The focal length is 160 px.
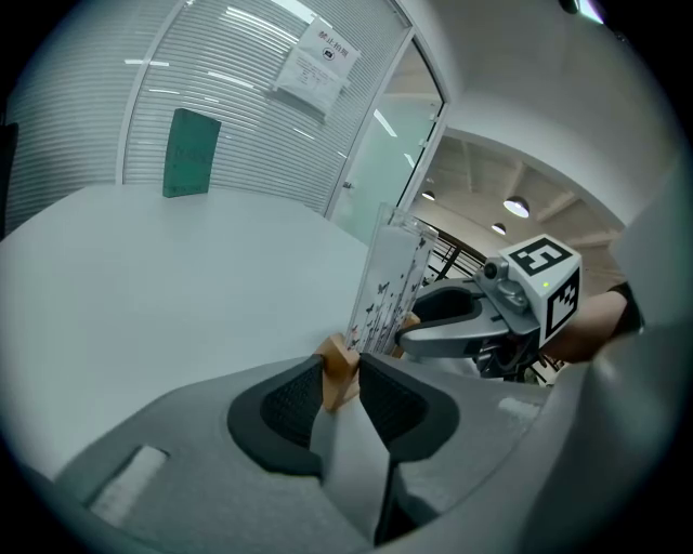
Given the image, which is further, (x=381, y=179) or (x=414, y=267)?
(x=381, y=179)

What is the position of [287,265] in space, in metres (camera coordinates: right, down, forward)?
(-0.098, -0.017, 0.275)

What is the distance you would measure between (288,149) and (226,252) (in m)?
0.748

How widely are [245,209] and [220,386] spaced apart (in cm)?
52.4

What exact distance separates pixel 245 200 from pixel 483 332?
0.706 meters

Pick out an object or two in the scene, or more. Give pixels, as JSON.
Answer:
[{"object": "green folder", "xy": [190, 154]}]

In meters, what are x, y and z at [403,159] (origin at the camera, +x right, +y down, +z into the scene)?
(0.638, -1.252, 1.493)

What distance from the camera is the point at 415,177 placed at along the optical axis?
1.525 m

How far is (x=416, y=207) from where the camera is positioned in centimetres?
463.5

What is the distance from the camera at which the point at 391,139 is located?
1.375m

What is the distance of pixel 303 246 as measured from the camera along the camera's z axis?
36.8 centimetres

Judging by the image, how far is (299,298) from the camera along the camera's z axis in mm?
219

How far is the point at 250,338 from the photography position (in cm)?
14.1

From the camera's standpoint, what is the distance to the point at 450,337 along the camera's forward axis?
11.6 centimetres

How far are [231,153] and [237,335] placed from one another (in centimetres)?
80.5

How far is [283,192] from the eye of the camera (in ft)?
2.639

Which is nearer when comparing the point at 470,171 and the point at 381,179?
the point at 381,179

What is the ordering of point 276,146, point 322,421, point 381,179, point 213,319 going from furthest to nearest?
point 381,179
point 276,146
point 213,319
point 322,421
